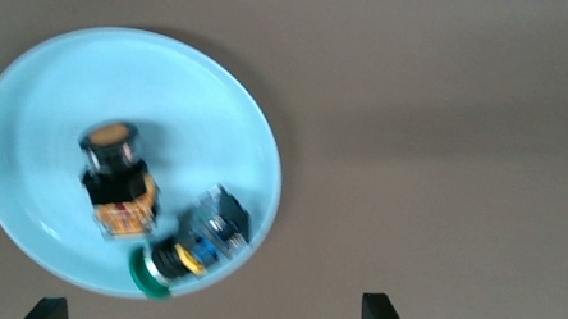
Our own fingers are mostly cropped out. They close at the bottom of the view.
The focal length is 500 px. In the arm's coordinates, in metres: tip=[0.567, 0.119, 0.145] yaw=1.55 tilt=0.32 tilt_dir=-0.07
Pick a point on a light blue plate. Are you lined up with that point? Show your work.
Light blue plate: at (207, 136)
Going straight down, the gripper lands at: (235, 119)
Gap right in the image: about -0.019 m
Gap up in the image: about -0.012 m
Image right, in the arm's axes = (cos(yaw), sin(yaw)) = (cos(1.55), sin(1.55)) = (0.021, 1.000)
Image up, in the arm's axes = (-sin(yaw), cos(yaw)) = (-1.000, 0.021)
Move = gap right * image right + gap up * image up = -0.019 * (0.021, 1.000) + (-0.012) * (-1.000, 0.021) = (0.012, -0.019) m
Target = tip + move = (0.567, 0.119) + (0.012, -0.019) = (0.579, 0.100) m
Length of the move = sqrt(0.012^2 + (-0.019)^2) = 0.022 m
Lined up (within 0.02 m)? 0.022 >= 0.02, so no
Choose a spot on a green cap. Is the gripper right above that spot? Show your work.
Green cap: at (147, 283)
Going straight down, the gripper lands at: (235, 119)
Gap right in the image: about -0.059 m
Gap up in the image: about -0.103 m
Image right, in the arm's axes = (cos(yaw), sin(yaw)) = (cos(1.55), sin(1.55)) = (0.021, 1.000)
Image up, in the arm's axes = (-sin(yaw), cos(yaw)) = (-1.000, 0.021)
Move = gap right * image right + gap up * image up = -0.059 * (0.021, 1.000) + (-0.103) * (-1.000, 0.021) = (0.102, -0.061) m
Target = tip + move = (0.567, 0.119) + (0.102, -0.061) = (0.669, 0.058) m
Length of the move = sqrt(0.102^2 + (-0.061)^2) = 0.119 m
Lined up (within 0.02 m)? 0.119 >= 0.02, so no
